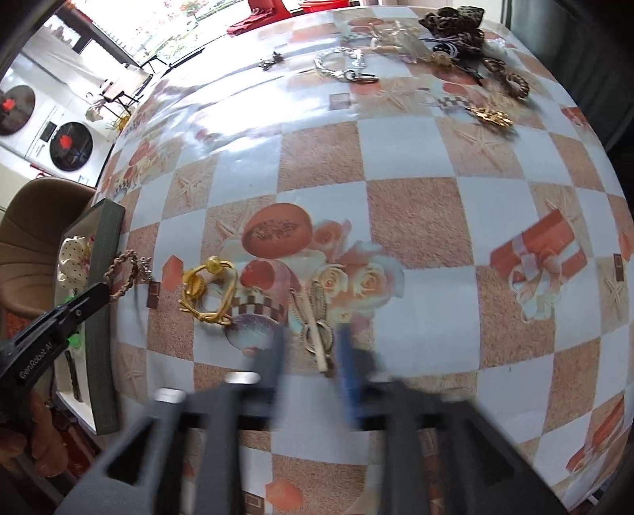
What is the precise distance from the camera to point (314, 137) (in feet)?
0.59

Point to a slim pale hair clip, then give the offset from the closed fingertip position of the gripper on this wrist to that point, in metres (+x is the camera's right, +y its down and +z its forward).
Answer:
(315, 329), offset (0.002, 0.000, 0.017)

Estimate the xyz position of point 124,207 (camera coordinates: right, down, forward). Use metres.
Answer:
(-0.247, -0.083, 0.246)

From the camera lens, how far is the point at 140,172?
0.843ft

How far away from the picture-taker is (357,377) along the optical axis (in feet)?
0.26

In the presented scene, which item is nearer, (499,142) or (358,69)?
(499,142)

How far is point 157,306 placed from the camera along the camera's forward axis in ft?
0.62

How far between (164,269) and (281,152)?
0.15 m

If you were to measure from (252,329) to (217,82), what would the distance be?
1.110 ft

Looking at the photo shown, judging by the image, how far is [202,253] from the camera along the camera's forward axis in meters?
0.18

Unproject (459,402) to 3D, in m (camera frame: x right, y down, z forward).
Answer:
(0.049, 0.043, 0.060)

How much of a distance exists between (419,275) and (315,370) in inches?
3.37

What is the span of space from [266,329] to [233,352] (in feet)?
0.10

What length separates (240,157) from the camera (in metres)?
0.20

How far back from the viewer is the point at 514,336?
0.11 metres

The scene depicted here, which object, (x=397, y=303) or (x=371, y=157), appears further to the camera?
(x=371, y=157)

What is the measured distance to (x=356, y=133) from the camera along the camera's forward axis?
16.9 centimetres

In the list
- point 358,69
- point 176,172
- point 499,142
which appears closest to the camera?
point 499,142
